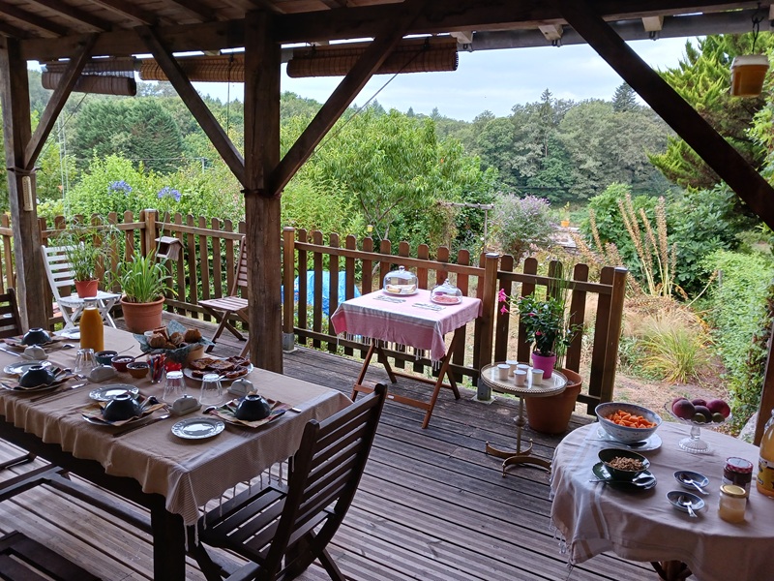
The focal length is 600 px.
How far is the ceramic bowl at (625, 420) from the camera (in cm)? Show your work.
Edges: (595, 408), (655, 431)
Real size ~ 22.3 cm
Size in the image = sqrt((655 - 595)**2 + (431 - 408)**2) = 64 px
Depth = focal length * real size / size in the image = 600 * 22.3 / 64 = 209.1 cm
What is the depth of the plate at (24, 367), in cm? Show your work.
Edges: (4, 373), (50, 361)
Real size ~ 20.0 cm
Size in the image = sqrt((50 - 4)**2 + (373 - 361)**2) = 48 px
Depth = focal length * real size / size in the image = 600 * 20.0 / 48 = 250.0 cm
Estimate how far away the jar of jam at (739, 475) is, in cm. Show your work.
Edges: (748, 460), (748, 499)
Real size ~ 11.4 cm
Size in the image = 499 - 460 = 39 px
Depth = focal length * real size / size in the image = 600 * 11.4 / 39 = 175.4 cm
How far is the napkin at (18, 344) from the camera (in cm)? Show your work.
Edges: (0, 341), (65, 341)
Real size ~ 30.3 cm
Size in the image = 65 - 0 = 65 px
Depth = focal length * real size / size in the image = 600 * 30.3 / 65 = 279.7 cm
